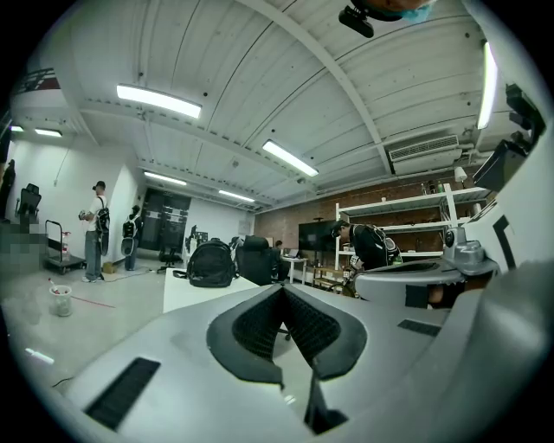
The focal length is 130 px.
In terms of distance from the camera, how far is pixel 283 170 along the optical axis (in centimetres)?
292.7

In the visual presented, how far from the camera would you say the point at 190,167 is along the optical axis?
9.919 ft

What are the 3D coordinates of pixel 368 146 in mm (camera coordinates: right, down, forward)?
(1507, -1260, 1802)

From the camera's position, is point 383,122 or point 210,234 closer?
point 383,122

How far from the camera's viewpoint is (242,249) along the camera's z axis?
1.469m

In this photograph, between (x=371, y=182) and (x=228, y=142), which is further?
(x=371, y=182)

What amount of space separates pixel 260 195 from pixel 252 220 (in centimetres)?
140.2

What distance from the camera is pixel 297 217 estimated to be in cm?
422.9

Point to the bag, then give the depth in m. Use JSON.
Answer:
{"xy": [212, 264], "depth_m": 0.758}

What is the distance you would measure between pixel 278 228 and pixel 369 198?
3176 mm

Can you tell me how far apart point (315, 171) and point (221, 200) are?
12.767 ft

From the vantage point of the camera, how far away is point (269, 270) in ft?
5.199

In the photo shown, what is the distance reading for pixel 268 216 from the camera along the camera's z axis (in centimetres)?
553.4

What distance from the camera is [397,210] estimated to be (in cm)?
207.6

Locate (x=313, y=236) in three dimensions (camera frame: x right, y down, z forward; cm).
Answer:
(84.8, 40.0, 317.6)

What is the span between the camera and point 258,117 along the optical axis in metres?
1.645

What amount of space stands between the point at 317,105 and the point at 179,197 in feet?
16.525

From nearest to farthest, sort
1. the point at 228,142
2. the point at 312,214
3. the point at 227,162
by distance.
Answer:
the point at 228,142, the point at 227,162, the point at 312,214
